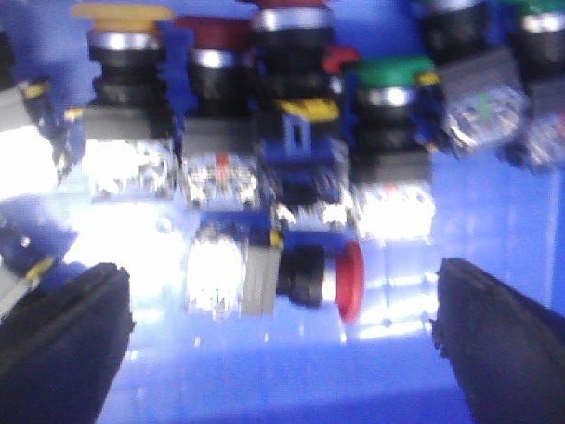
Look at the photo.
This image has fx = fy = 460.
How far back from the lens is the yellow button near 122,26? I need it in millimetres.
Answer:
156 millimetres.
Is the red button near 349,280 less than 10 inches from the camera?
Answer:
Yes.
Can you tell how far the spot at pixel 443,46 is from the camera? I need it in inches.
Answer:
7.2 inches.
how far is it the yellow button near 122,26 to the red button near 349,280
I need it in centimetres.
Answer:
13.4 centimetres.
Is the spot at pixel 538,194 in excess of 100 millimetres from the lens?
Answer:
Yes.
